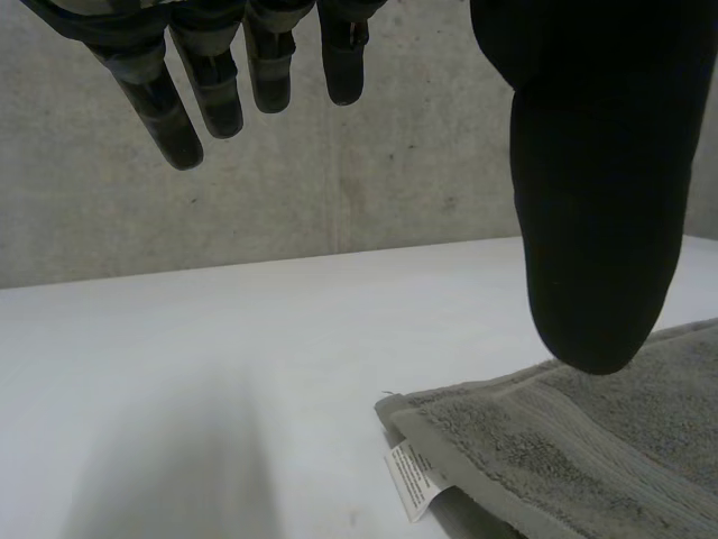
(1) is the camera less than 0.2 meters away from the surface at (81, 133)
Solution: no
(2) Using depth, how far is the surface at (65, 213) from the surface at (16, 203)? Round it.
Solution: roughly 0.05 meters
(3) Length of the straight line joining the surface at (3, 261) and the surface at (15, 164)? Round it.
Solution: roughly 0.12 meters
(4) Between the surface at (81, 133) and the surface at (97, 206), what's the distance? Round it.
Solution: roughly 0.09 meters
(5) distance camera the surface at (16, 203)
Round it.
Solution: roughly 0.54 meters
